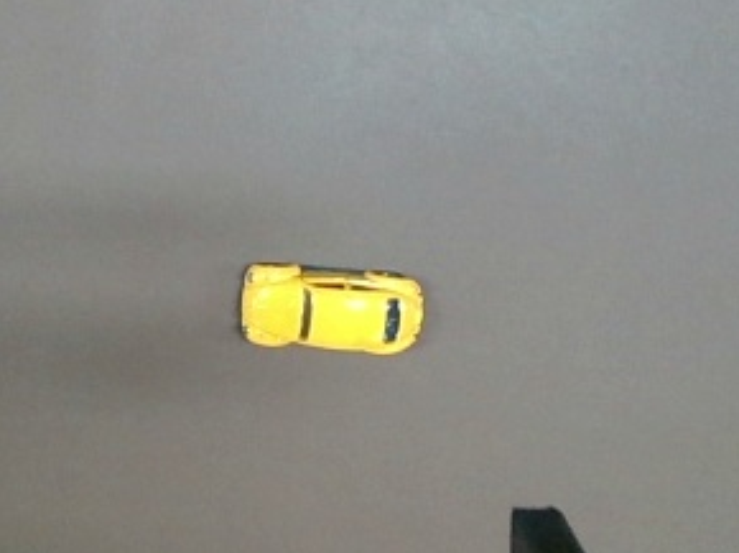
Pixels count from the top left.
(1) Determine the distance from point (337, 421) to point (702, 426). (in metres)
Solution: 0.225
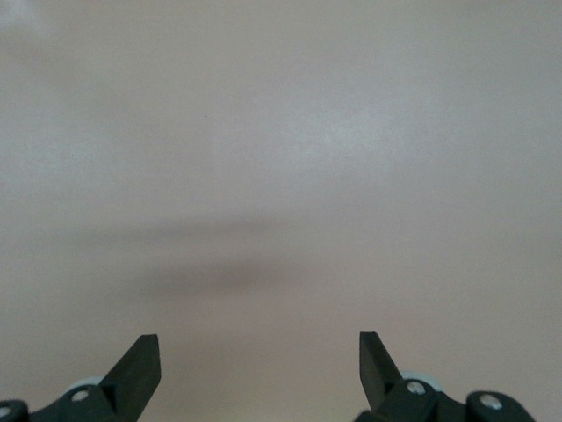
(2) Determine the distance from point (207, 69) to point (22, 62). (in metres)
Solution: 0.323
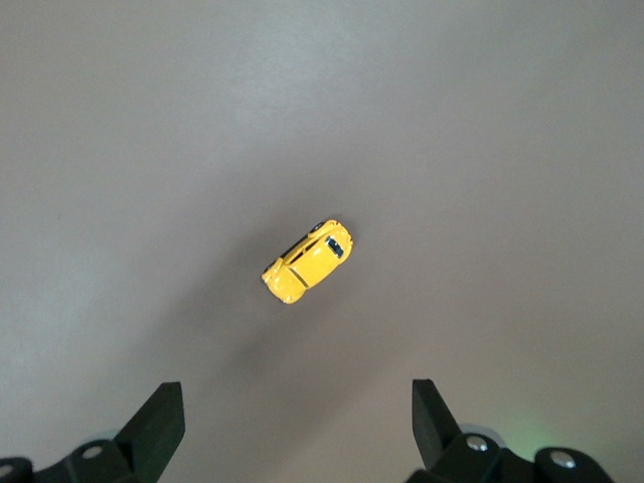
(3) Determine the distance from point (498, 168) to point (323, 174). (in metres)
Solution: 0.204
